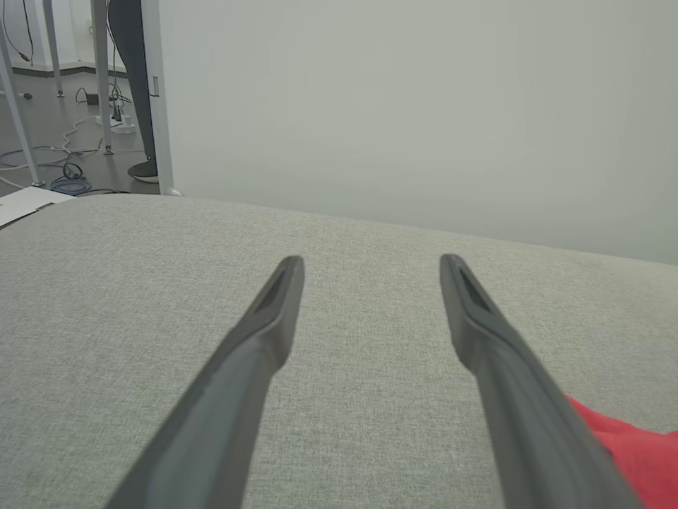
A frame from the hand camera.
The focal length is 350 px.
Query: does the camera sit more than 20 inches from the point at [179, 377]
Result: No.
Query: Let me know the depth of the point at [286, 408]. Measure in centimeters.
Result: ~22.3 centimeters.
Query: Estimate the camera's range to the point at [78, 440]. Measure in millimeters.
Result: ~195 millimeters.
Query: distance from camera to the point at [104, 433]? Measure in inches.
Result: ~7.9 inches.
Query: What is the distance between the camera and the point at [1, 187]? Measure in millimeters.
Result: ~1130 millimeters.
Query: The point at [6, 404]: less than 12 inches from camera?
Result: Yes.
